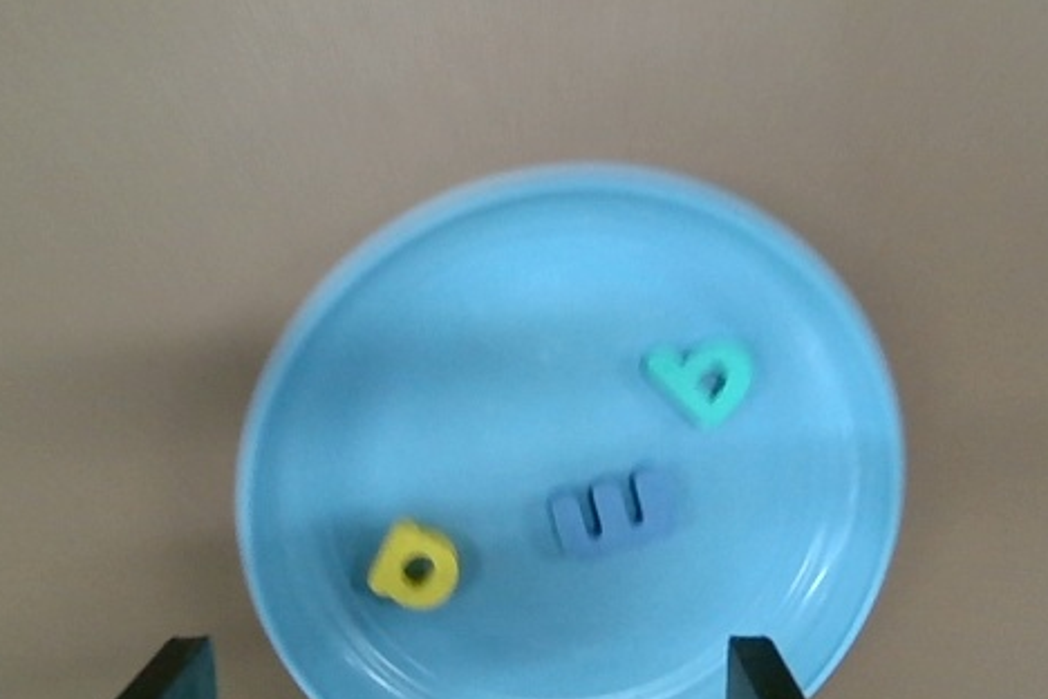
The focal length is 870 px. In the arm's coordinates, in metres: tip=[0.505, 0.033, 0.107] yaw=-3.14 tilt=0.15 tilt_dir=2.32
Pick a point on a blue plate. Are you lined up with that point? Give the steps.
Blue plate: at (464, 379)
Where the gripper would land: (460, 461)
Gap right in the image ≈ 0.002 m
Gap up in the image ≈ 0.026 m
Image right, in the arm's axes = (cos(yaw), sin(yaw)) = (cos(-3.14), sin(-3.14)) = (-1.000, -0.002)
Image up, in the arm's axes = (-sin(yaw), cos(yaw)) = (0.002, -1.000)
Move = gap right × image right + gap up × image up = 0.002 × (-1.000, -0.002) + 0.026 × (0.002, -1.000) = (-0.002, -0.026) m
New position = tip + move = (0.505, 0.033) + (-0.002, -0.026) = (0.503, 0.007) m
Length of the move = √((-0.002)² + (-0.026)²) = 0.026 m
Lined up (within 0.02 m)? 0.026 ≥ 0.02, so no
